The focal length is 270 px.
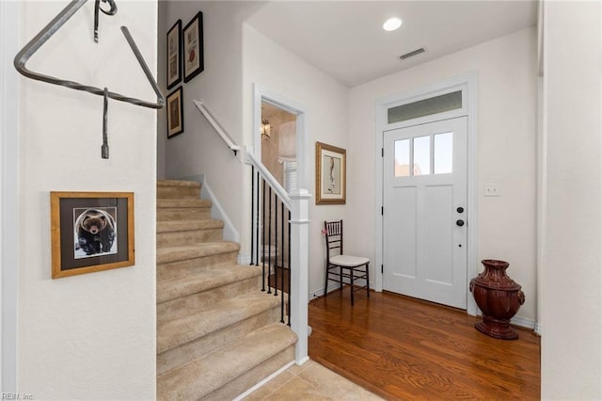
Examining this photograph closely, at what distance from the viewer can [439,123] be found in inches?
119

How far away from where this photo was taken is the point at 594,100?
28.0 inches

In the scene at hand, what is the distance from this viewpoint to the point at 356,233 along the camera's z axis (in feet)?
12.1

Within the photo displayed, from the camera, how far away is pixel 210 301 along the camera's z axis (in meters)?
1.90

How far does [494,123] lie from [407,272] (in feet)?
6.08

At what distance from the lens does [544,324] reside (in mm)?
1032

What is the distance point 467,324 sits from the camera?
2.55 meters

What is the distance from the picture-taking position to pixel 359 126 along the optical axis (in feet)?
12.0

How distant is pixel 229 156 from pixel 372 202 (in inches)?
76.3

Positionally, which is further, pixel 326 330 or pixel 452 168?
pixel 452 168

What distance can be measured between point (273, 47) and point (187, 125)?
1.34 meters

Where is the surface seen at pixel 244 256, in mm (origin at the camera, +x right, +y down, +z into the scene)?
(-520, 511, 2441)

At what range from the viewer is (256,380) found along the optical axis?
167 cm

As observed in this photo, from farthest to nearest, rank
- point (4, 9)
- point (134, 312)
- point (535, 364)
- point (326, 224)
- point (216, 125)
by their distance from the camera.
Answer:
1. point (326, 224)
2. point (216, 125)
3. point (535, 364)
4. point (134, 312)
5. point (4, 9)

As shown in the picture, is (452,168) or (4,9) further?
(452,168)

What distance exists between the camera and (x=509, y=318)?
232 centimetres

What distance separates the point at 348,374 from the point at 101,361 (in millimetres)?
1467

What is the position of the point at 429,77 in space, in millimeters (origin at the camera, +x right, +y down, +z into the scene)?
(1480, -1415, 3080)

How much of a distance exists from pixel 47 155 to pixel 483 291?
2996 millimetres

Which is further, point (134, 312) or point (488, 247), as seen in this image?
point (488, 247)

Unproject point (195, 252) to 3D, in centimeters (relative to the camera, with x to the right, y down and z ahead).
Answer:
(-81, 40, 206)

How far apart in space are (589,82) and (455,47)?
8.48ft

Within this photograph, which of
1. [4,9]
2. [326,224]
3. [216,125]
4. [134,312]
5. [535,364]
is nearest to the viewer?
[4,9]
